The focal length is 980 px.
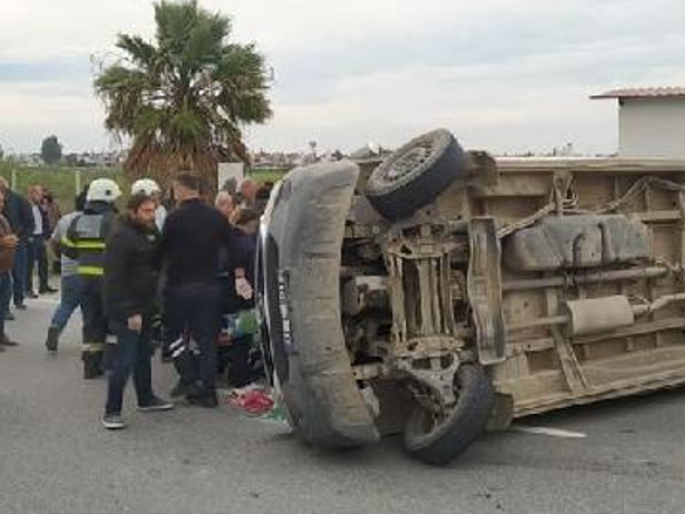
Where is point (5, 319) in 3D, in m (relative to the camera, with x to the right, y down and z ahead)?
(-3.59, 0.66, 10.74)

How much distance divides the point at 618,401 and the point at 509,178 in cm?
194

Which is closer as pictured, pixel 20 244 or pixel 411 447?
pixel 411 447

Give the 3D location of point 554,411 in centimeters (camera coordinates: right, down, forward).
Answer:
(147, 108, 670)

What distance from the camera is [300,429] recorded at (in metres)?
5.68

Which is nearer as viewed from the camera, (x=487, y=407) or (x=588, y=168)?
(x=487, y=407)

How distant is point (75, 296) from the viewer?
8782mm

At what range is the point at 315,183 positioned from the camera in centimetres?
552

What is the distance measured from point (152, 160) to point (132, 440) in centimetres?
1202

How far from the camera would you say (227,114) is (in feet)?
59.3

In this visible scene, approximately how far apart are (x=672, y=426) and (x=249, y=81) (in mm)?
13075

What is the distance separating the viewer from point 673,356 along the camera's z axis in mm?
7089

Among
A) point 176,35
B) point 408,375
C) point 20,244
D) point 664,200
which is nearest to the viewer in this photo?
point 408,375

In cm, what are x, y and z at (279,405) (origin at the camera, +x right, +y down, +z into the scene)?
(-38, 91, 603)

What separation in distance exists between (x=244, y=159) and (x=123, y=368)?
38.8ft

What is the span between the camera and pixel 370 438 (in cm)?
558

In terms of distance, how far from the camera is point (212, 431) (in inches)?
252

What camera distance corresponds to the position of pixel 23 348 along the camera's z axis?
31.1 ft

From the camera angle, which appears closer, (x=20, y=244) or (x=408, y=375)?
(x=408, y=375)

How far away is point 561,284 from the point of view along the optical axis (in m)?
6.47

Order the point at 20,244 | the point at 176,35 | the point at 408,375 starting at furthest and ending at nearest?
the point at 176,35 → the point at 20,244 → the point at 408,375

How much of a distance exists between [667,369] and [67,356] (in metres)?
5.33

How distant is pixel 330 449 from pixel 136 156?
12.8 m
